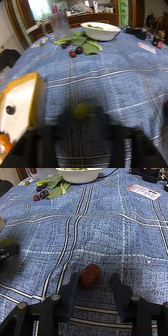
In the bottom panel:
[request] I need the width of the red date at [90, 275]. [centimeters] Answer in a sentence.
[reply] The estimated width of the red date at [90, 275] is 2.0 centimeters.
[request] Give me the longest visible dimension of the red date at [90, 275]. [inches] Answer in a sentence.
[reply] Along its longest axis, the red date at [90, 275] measures 1.2 inches.
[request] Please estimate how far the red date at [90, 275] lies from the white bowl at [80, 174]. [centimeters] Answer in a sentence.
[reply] As the crow flies, the red date at [90, 275] to the white bowl at [80, 174] is 26.5 centimeters.
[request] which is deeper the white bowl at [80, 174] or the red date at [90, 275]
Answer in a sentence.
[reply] Checking the white bowl at [80, 174] against the red date at [90, 275], the farther from the camera turns out to be the white bowl.
